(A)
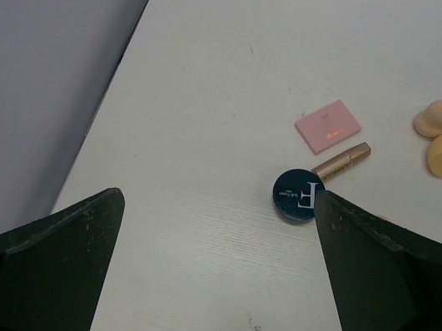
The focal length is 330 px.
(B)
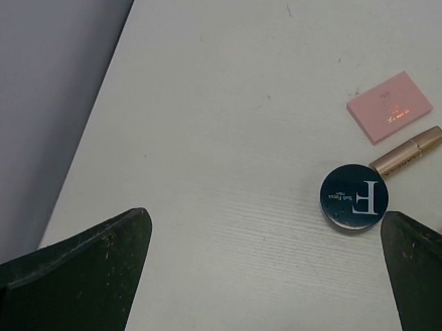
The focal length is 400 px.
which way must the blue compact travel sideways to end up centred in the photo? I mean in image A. left
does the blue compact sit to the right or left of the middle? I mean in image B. right
